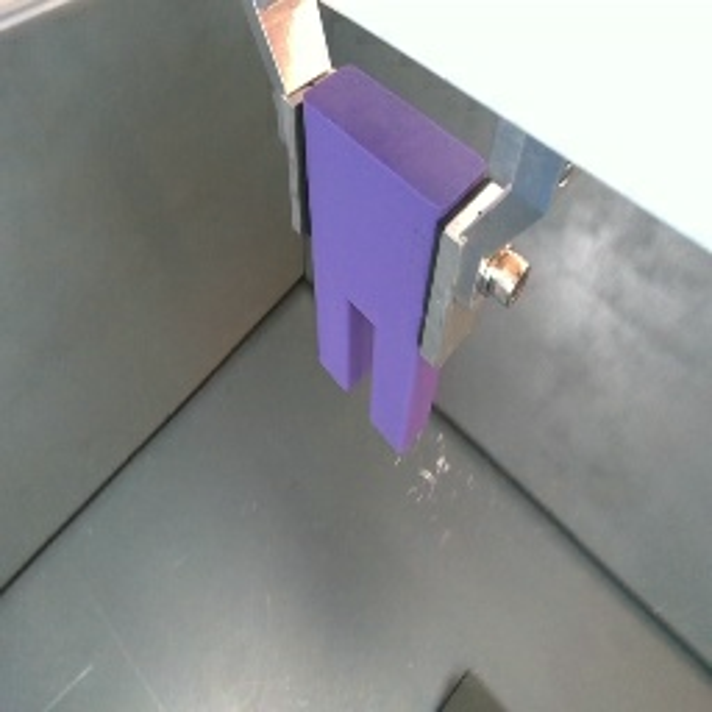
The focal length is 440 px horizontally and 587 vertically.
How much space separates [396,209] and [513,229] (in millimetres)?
34

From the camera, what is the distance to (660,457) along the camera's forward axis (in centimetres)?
30.1

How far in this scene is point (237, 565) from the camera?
305 mm

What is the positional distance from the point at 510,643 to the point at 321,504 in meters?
0.151

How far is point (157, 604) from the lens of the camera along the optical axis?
29.0 centimetres

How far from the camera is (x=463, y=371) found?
35.3 cm

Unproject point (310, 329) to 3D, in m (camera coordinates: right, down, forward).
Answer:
(-0.034, -0.020, 0.396)

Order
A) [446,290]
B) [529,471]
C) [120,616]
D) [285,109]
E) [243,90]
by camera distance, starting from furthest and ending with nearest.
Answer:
[243,90] > [529,471] > [120,616] > [285,109] > [446,290]

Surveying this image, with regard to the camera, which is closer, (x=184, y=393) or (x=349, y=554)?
(x=349, y=554)

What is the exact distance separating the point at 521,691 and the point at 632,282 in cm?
22.4

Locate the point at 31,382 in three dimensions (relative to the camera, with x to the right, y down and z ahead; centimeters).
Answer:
(-20.6, 1.1, 28.2)

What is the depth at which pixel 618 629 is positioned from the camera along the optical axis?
309 millimetres

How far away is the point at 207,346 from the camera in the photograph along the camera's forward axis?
0.356 metres

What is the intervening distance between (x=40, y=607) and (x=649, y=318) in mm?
437

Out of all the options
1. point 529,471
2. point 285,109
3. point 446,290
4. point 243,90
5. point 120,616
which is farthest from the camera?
point 243,90

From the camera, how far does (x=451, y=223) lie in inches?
4.27

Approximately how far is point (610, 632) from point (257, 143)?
394mm

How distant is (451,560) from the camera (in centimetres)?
32.0

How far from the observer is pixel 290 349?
1.264ft

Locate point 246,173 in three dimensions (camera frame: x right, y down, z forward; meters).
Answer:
(-0.086, -0.117, 0.367)

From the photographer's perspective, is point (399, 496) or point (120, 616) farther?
point (399, 496)

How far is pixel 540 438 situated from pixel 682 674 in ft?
0.490

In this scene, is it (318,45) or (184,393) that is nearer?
(318,45)
